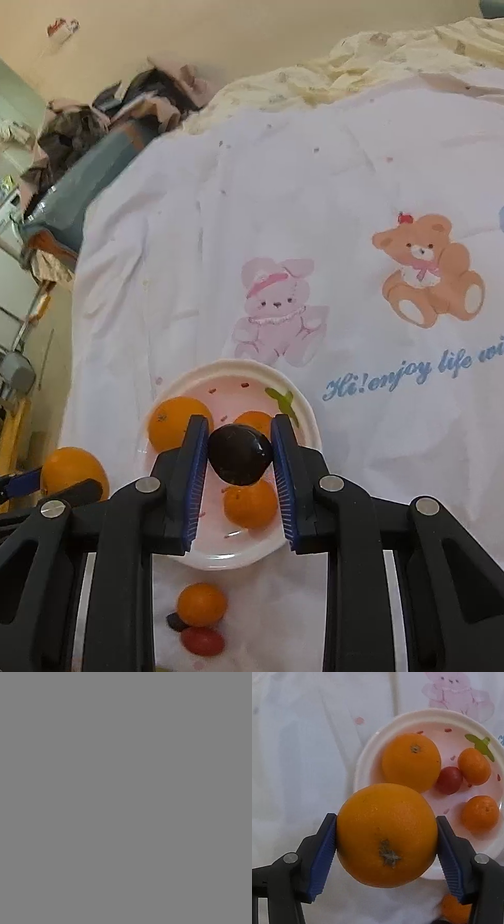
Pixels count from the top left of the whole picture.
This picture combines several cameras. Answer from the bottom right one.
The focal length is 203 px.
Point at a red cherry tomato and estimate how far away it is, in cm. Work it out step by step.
Pixel: (449, 780)
Opposite edges: (444, 794), (456, 767)
Size in the image = √((456 - 444)² + (794 - 767)²) = 30 px
Physical size ≈ 3.4 cm
Distance from the camera = focal length · physical size / size in the image = 203 · 3.4 / 30 = 23.0 cm
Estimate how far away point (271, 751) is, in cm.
19.9
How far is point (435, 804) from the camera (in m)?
0.23
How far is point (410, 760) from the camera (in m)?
0.19
